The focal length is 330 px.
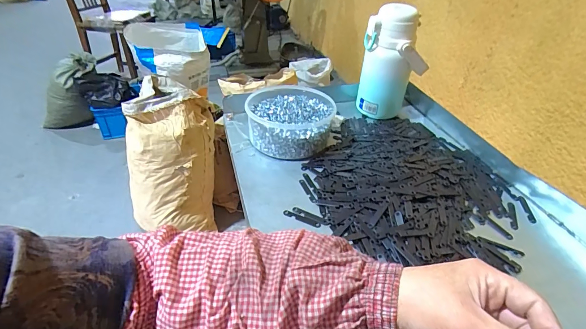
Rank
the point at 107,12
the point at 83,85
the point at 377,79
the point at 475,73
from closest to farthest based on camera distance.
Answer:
the point at 377,79 < the point at 475,73 < the point at 83,85 < the point at 107,12

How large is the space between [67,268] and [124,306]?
0.053m

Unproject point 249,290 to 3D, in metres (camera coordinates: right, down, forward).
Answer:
(-0.037, 0.106, 0.277)

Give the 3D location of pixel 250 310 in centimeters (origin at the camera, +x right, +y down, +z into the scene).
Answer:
(-3.5, 12.0, 27.2)

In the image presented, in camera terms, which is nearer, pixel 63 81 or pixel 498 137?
pixel 498 137

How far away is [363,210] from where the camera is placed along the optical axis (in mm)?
433

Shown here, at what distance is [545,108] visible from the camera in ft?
3.838

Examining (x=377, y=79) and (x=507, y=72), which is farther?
(x=507, y=72)

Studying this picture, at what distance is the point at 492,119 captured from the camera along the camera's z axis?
1.425m

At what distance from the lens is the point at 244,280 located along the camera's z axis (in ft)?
0.919

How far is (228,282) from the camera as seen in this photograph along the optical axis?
281 millimetres

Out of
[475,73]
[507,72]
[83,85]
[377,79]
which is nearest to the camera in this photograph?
[377,79]

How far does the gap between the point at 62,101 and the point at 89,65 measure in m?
0.274

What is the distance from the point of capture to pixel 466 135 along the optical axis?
591 millimetres

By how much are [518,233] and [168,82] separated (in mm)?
1323

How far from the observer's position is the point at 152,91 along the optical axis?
4.204 feet

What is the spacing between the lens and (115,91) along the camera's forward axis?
6.117 feet

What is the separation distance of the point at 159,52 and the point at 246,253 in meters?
1.362

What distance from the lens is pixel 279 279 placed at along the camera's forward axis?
0.899 feet

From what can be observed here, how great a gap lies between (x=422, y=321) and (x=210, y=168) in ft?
3.873

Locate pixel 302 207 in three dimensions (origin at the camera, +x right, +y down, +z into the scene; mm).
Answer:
(13, 59, 445)

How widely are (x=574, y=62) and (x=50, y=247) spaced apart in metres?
1.445

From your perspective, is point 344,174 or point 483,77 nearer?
point 344,174
